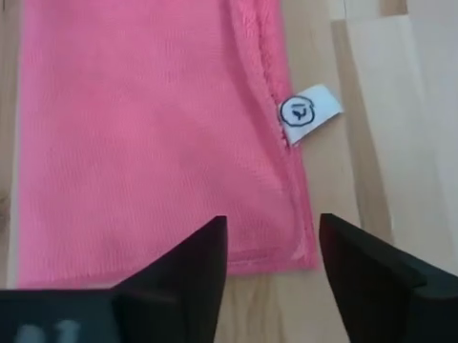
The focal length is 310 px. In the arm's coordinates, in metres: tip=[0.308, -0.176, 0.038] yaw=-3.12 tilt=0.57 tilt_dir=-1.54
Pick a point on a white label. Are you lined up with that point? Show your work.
White label: at (307, 110)
Where the gripper would land: (265, 233)
Offset right in the image ≈ 0.022 m
Offset up in the image ≈ 0.060 m
Image right, in the arm's axes = (cos(yaw), sin(yaw)) = (cos(-3.12), sin(-3.12)) = (-1.000, -0.022)
Image up, in the arm's axes = (-sin(yaw), cos(yaw)) = (0.022, -1.000)
Move = offset right × image right + offset up × image up = 0.022 × (-1.000, -0.022) + 0.060 × (0.022, -1.000) = (-0.021, -0.060) m
New position = tip + move = (0.308, -0.176) + (-0.021, -0.060) = (0.287, -0.236) m
Length of the move = √((-0.021)² + (-0.060)²) = 0.064 m
Lined up (within 0.02 m)? 0.064 ≥ 0.02, so no
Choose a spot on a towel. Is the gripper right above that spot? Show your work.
Towel: at (156, 151)
Where the gripper would land: (265, 233)
Offset right in the image ≈ -0.054 m
Offset up in the image ≈ 0.040 m
Image right, in the arm's axes = (cos(yaw), sin(yaw)) = (cos(-3.12), sin(-3.12)) = (-1.000, -0.022)
Image up, in the arm's axes = (-sin(yaw), cos(yaw)) = (0.022, -1.000)
Move = offset right × image right + offset up × image up = -0.054 × (-1.000, -0.022) + 0.040 × (0.022, -1.000) = (0.055, -0.039) m
New position = tip + move = (0.308, -0.176) + (0.055, -0.039) = (0.363, -0.215) m
Length of the move = √(0.055² + (-0.039)²) = 0.067 m
Lined up (within 0.02 m)? 0.067 ≥ 0.02, so no
